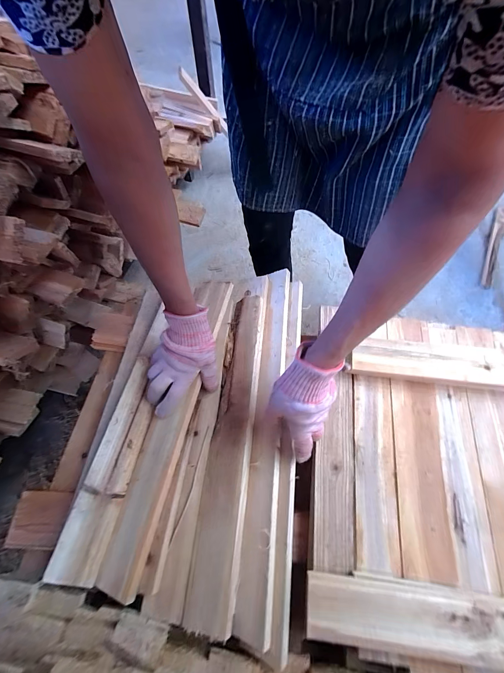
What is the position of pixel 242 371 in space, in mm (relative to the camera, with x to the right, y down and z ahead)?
(-16, 61, 501)

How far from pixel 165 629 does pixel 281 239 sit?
696mm

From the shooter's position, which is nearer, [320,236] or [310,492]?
[310,492]

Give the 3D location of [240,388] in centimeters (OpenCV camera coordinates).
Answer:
(-2.0, 8.9, 48.9)

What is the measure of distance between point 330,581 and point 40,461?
795mm

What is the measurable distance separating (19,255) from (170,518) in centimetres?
44.9

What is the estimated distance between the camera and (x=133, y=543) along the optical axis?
1.319 ft

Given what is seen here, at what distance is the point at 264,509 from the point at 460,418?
0.35m

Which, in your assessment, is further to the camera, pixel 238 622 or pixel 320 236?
pixel 320 236

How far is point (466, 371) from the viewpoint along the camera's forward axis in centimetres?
47.5

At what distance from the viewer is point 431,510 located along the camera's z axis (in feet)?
1.38

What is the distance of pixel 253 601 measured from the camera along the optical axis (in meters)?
0.37

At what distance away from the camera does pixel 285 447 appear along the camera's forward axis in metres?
0.45

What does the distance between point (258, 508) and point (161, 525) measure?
0.456 ft

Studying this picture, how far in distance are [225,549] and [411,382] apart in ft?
1.28

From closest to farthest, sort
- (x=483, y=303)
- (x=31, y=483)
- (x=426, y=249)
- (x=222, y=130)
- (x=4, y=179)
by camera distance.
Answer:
(x=426, y=249) → (x=4, y=179) → (x=31, y=483) → (x=483, y=303) → (x=222, y=130)

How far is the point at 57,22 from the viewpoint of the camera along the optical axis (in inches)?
7.83

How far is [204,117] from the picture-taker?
3.449 ft

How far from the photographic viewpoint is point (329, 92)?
41.0 cm

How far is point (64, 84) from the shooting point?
0.834 feet

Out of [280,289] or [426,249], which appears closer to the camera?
[426,249]

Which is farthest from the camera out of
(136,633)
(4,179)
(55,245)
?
(55,245)

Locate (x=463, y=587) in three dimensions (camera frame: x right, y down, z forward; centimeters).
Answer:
(27.9, 33.1, 38.2)
